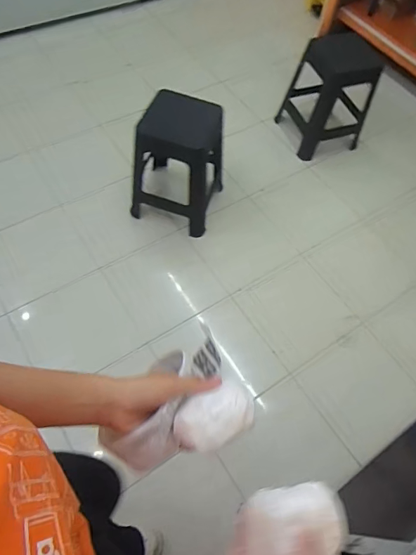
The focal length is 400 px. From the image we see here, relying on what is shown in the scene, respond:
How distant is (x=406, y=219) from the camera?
73.75 inches

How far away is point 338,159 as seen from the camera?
6.664 ft

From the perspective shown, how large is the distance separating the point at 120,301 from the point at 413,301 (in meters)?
1.241

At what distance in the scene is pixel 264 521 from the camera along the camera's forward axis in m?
0.362

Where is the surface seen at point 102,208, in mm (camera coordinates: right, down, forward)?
(-495, -326, 1894)

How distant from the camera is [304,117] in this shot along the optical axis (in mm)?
2071

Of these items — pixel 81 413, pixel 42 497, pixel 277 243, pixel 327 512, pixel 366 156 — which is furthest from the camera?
pixel 366 156

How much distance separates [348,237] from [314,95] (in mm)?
786

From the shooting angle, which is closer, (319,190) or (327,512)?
(327,512)

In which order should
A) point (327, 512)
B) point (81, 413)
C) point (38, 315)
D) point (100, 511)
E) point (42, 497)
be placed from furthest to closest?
1. point (38, 315)
2. point (100, 511)
3. point (81, 413)
4. point (327, 512)
5. point (42, 497)

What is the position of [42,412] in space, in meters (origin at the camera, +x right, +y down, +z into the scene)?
(-0.175, 0.142, 0.424)

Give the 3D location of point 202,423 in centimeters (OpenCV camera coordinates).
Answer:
(-0.5, 14.7, 40.6)

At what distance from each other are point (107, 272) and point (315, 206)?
100.1cm

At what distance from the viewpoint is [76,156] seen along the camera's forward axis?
6.452 ft

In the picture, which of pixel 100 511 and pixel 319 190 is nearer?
pixel 100 511

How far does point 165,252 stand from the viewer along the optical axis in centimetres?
174.7

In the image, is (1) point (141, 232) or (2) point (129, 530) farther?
(1) point (141, 232)

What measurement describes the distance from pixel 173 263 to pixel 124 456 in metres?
1.288

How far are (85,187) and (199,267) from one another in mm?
724

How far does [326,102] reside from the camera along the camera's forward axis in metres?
1.905

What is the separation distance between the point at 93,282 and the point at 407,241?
1.396 metres

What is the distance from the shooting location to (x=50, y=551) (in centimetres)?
27.1

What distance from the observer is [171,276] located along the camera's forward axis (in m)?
1.690
